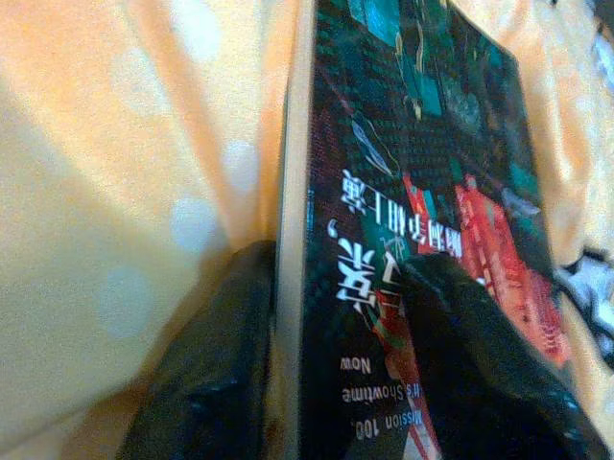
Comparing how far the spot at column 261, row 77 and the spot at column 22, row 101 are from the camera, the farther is the spot at column 261, row 77.
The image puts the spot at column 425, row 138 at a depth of 13.0 centimeters.
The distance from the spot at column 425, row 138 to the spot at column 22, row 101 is 11.0 centimeters.
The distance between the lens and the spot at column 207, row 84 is 9.4 centimeters.
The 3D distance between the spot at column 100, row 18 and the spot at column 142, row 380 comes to 7.3 centimeters.
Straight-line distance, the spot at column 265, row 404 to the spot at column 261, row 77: 8.1 centimeters.
